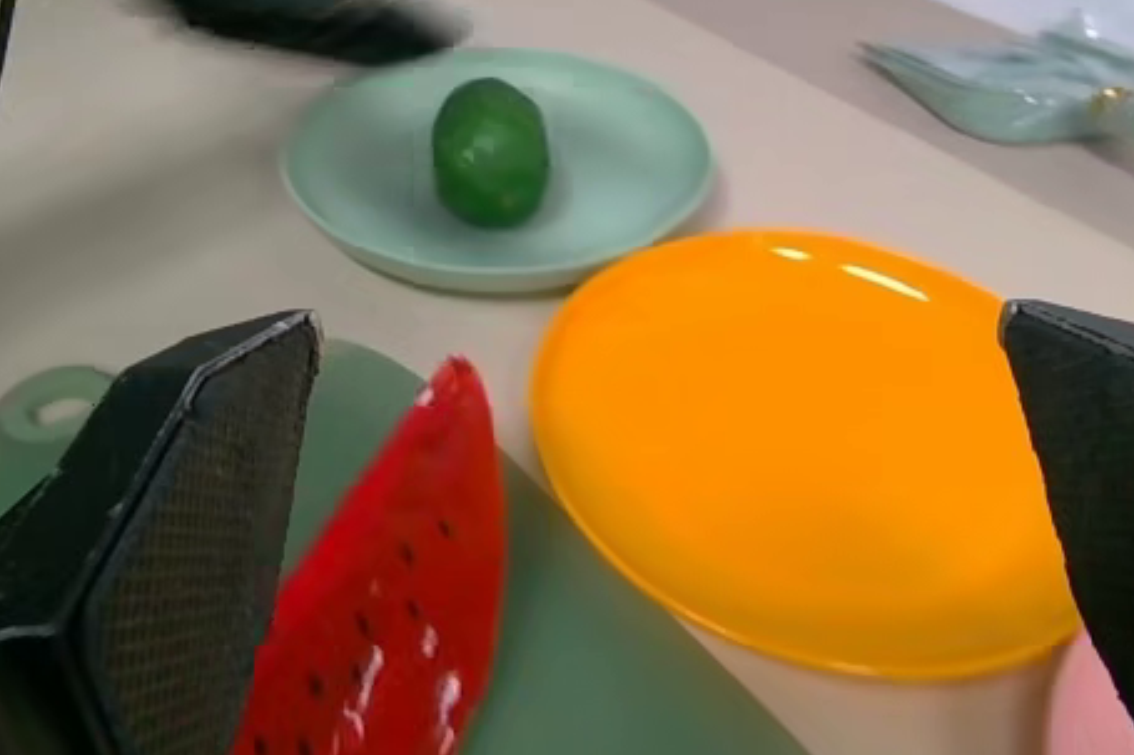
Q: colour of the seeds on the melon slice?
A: Black
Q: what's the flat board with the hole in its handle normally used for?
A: Chopping food on
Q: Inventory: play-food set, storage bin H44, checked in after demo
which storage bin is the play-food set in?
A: The play-food set is in bin H44.
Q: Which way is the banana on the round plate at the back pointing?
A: It's not a banana on that plate, it's a rounded green fruit that looks like a lime.
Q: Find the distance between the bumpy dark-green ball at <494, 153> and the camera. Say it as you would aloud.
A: forty-one centimetres
